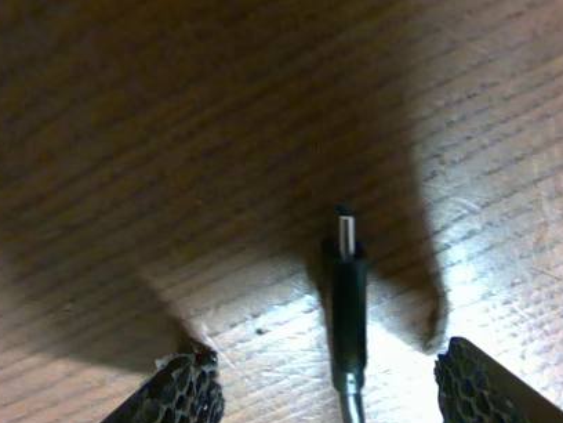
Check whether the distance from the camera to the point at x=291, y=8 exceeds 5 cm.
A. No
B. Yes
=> B
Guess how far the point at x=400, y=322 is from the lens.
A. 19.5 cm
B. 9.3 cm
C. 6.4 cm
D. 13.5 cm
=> B
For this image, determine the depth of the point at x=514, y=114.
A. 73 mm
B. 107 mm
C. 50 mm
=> A
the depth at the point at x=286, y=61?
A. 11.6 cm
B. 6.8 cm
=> B
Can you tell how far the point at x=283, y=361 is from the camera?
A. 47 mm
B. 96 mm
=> B
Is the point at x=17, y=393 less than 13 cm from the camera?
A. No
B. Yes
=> B
